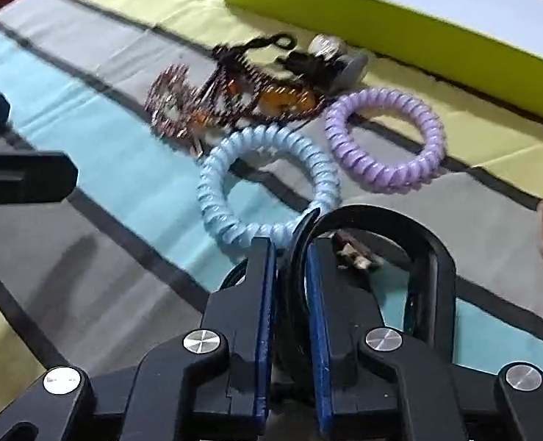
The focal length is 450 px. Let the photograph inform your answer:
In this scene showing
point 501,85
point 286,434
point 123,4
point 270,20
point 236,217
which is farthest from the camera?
point 123,4

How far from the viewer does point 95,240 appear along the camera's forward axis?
16.3 cm

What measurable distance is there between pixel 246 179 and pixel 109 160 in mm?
62

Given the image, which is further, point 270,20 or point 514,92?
point 270,20

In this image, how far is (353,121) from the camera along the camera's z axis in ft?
0.633

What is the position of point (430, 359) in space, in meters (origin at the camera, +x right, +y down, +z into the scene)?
(0.027, 0.025, 0.074)

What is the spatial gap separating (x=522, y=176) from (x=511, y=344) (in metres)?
0.075

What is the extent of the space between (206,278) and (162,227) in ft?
0.090

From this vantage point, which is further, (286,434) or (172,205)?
(172,205)

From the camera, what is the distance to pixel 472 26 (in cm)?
23.1

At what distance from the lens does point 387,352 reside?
0.077m

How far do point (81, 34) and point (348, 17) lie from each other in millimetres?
163

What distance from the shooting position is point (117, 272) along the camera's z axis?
155 millimetres

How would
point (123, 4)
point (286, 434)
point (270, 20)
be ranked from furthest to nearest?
point (123, 4), point (270, 20), point (286, 434)

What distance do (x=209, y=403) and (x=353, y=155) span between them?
124 millimetres

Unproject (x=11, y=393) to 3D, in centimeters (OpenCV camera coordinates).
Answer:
(-8.7, 6.2, 12.8)

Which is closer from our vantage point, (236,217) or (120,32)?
(236,217)

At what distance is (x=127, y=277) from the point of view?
0.154 meters

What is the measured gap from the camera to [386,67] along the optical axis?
0.697 feet

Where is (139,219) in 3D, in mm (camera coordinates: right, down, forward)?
(-50, 1, 168)

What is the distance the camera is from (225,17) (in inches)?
9.55

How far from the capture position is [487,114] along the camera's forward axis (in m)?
0.192
